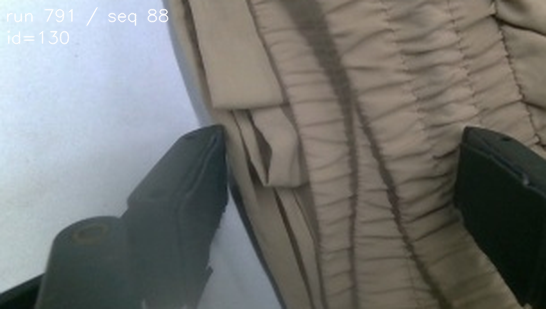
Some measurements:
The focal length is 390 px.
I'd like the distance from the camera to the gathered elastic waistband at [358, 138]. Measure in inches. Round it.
3 inches

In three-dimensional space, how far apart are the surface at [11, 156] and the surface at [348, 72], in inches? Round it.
3 inches

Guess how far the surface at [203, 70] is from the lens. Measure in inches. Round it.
4 inches

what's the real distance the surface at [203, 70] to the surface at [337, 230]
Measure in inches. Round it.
2 inches

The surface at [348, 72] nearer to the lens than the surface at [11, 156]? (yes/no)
Yes

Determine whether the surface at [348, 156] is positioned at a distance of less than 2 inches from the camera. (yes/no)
No

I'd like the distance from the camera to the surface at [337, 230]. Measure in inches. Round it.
3 inches

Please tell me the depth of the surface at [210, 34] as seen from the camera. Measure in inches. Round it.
3 inches

